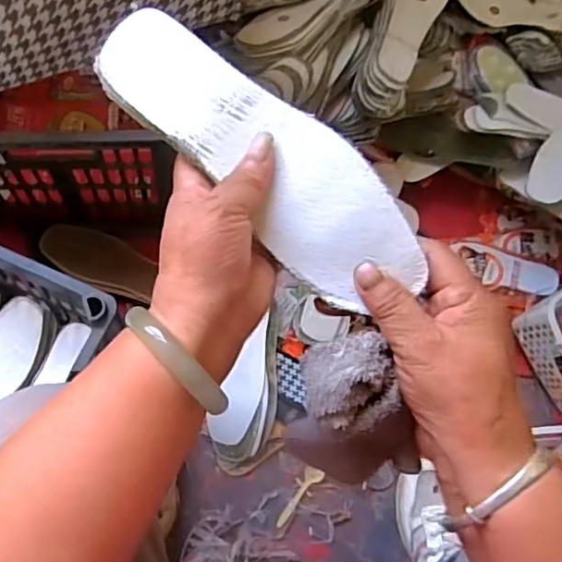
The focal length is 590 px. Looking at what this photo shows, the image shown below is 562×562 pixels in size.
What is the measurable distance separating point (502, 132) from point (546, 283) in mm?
237

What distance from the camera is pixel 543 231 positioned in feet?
3.272

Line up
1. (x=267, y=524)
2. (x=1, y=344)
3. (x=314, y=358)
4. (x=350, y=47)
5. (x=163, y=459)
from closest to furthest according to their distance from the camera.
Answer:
(x=163, y=459), (x=314, y=358), (x=1, y=344), (x=267, y=524), (x=350, y=47)

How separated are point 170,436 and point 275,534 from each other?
1.793 ft

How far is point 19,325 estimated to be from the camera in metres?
0.640

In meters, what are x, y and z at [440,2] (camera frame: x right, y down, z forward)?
(0.211, -0.385, 0.877)

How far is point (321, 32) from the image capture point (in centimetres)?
82.3

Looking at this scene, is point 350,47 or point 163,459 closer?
point 163,459

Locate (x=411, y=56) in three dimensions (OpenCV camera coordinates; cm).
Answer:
(16.6, -29.9, 83.8)

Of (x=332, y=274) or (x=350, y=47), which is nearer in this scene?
(x=332, y=274)

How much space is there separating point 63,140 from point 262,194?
0.443 m

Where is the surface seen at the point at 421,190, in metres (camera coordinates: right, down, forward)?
(0.207, -0.137, 0.957)

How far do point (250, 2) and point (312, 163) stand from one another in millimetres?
552

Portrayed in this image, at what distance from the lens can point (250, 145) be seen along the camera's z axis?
0.341 metres

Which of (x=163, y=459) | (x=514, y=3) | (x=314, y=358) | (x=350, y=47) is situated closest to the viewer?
(x=163, y=459)

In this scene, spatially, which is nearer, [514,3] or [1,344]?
[1,344]

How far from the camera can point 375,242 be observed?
0.332 meters

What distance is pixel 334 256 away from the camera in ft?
1.117

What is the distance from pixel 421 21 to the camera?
0.865m

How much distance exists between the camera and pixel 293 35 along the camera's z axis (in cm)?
79.6

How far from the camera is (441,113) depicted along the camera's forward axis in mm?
934

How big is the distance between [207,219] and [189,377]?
3.27 inches

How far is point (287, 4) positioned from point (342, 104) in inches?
6.11
